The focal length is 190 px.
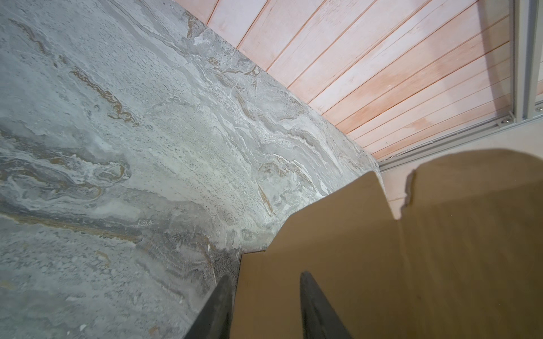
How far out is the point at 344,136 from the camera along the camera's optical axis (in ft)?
2.02

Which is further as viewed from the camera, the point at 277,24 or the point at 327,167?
the point at 327,167

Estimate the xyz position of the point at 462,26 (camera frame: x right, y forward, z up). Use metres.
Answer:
(0.382, 0.370, 0.269)

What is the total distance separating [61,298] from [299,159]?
14.39 inches

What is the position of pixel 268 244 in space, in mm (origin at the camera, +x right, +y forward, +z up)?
(3, 282, -97)

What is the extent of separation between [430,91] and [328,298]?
1.988ft

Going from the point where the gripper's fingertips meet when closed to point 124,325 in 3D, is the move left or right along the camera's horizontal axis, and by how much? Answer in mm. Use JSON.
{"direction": "left", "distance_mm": 118}

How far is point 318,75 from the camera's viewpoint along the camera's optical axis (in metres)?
0.45

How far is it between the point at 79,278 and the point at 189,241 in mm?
89

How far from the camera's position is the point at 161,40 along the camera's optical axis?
0.891 ft

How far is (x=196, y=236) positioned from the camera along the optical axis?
0.22 meters

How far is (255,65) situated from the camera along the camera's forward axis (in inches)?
16.01

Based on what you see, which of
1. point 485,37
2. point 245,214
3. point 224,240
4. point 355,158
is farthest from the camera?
point 355,158

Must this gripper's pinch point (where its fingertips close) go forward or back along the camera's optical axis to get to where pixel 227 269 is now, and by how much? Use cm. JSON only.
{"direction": "forward", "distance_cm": 13.8}

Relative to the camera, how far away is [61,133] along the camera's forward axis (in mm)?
172

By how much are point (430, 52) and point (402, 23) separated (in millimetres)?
112

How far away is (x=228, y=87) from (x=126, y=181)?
8.61 inches

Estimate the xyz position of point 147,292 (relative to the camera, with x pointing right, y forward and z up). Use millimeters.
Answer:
(-110, 176, -102)

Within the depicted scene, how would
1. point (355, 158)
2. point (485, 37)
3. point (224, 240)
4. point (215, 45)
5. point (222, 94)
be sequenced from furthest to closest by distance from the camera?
point (355, 158) → point (485, 37) → point (215, 45) → point (222, 94) → point (224, 240)

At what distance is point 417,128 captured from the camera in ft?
2.04

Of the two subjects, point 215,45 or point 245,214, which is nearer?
point 245,214

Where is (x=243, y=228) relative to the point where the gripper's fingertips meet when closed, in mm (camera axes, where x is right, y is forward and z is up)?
(-31, 170, -18)

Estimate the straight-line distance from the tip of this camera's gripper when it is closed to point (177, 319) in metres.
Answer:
0.15

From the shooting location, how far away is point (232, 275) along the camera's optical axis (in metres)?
0.23

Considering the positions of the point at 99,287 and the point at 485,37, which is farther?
the point at 485,37

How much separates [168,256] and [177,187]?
0.229 ft

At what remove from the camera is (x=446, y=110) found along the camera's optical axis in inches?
21.96
